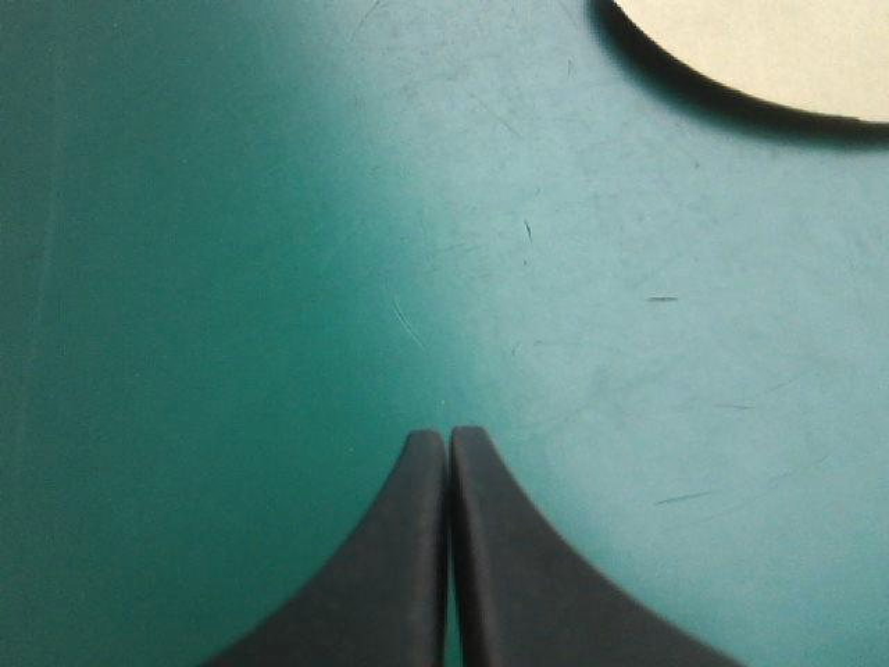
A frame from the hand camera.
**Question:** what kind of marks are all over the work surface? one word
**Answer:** Scratches

**Question:** Which side of the fingers is the spot at x=778, y=57 on, and how far over? [m]
**Answer:** right: 0.120

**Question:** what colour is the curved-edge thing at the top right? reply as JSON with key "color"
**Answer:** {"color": "beige"}

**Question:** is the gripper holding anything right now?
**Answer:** No, there's nothing between the fingers.

